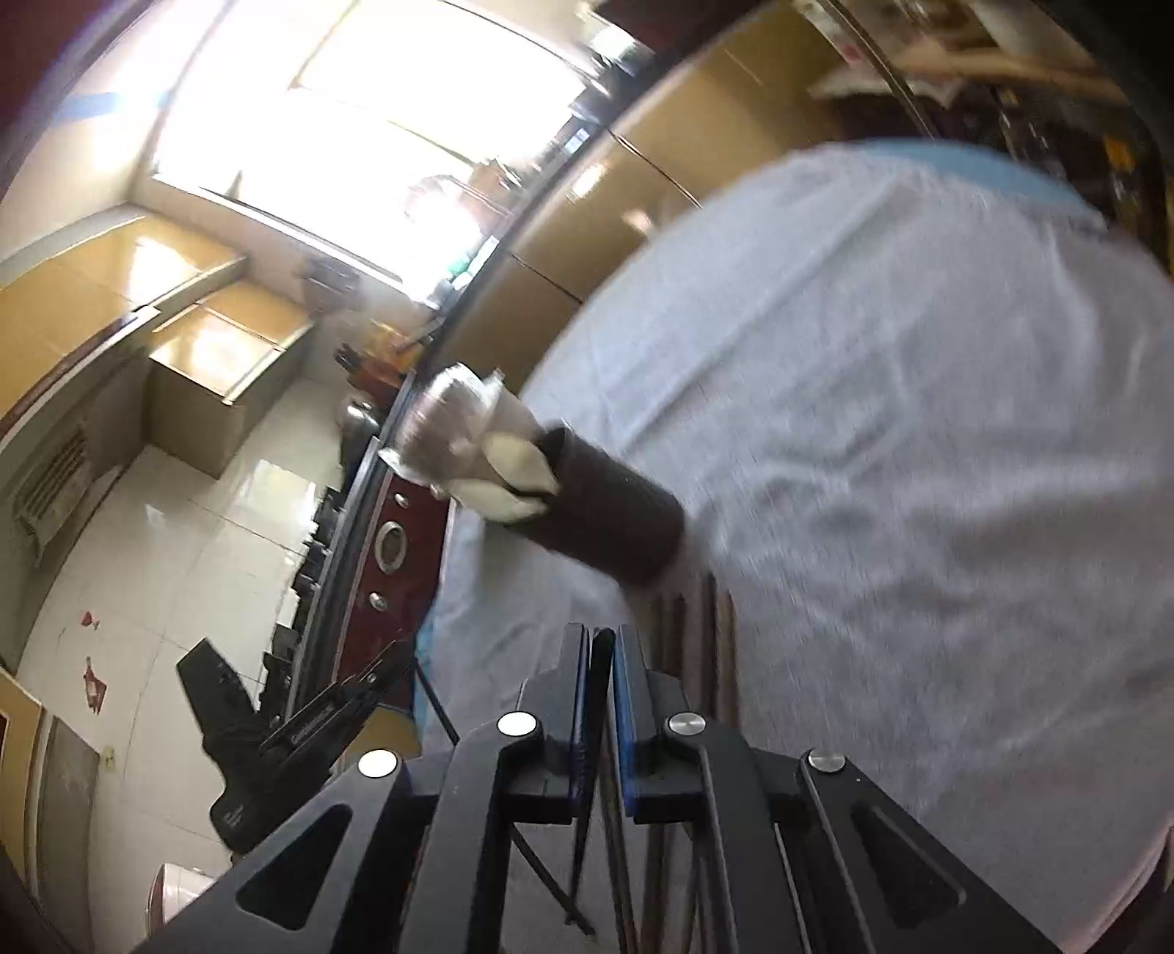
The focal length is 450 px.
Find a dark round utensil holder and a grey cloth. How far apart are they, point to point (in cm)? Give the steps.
Dark round utensil holder: at (609, 518), depth ≈ 26.8 cm
Grey cloth: at (899, 385), depth ≈ 19.9 cm
Offset in the image plane ≈ 17.5 cm
Depth offset = 26.8 - 19.9 = 6.9 cm
Total distance = √(offset in the image plane² + depth offset²) = √(17.5² + 6.9²) = 18.8 cm
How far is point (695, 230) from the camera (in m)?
0.479
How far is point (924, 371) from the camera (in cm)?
18.7
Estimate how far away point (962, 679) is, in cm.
12.7
